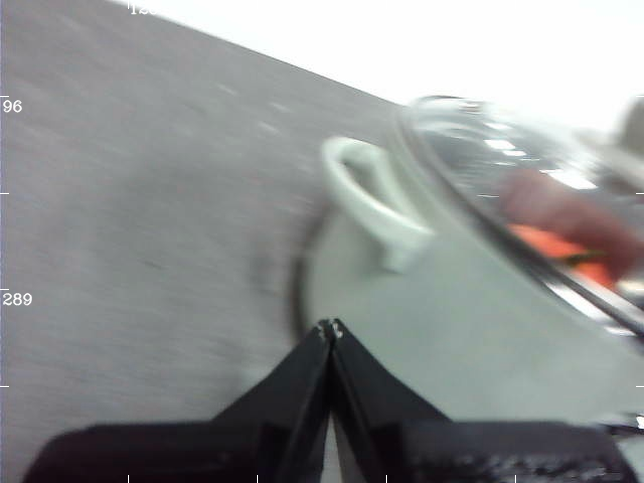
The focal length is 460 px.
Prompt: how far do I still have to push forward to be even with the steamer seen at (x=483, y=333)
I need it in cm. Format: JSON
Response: {"value_cm": 4.1}

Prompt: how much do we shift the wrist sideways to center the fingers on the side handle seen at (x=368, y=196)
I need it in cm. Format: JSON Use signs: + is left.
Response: {"left_cm": -1.6}

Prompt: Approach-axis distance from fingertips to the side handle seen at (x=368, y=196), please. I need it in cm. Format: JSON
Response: {"value_cm": 6.8}

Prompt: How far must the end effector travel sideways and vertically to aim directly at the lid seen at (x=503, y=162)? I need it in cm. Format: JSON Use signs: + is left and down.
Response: {"left_cm": -13.2, "down_cm": -0.7}

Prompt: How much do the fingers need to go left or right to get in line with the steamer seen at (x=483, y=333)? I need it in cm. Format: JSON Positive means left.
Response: {"left_cm": -6.1}

